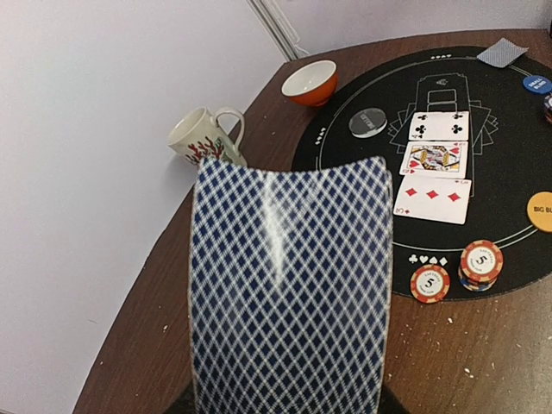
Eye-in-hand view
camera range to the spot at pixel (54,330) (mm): 415
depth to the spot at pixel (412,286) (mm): 259
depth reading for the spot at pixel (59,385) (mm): 409
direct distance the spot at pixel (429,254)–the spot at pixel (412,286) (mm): 40
